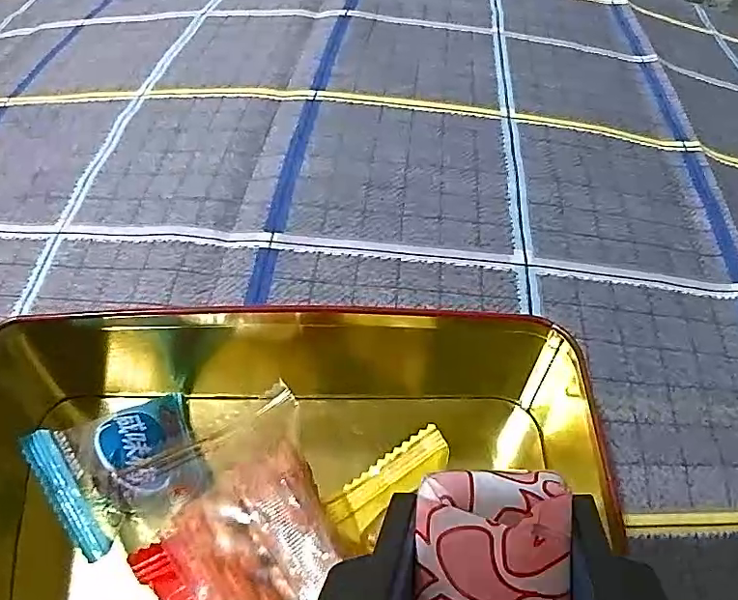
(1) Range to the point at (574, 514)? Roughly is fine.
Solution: 10 centimetres
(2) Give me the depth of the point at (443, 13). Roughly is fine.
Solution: 39 centimetres
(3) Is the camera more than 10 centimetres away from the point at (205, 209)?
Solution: yes
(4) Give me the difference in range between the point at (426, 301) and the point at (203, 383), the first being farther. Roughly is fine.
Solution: 4 centimetres
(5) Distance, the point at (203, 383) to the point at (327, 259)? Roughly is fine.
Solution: 8 centimetres
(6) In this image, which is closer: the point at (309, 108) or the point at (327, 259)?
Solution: the point at (327, 259)
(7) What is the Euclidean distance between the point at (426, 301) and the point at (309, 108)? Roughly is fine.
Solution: 14 centimetres
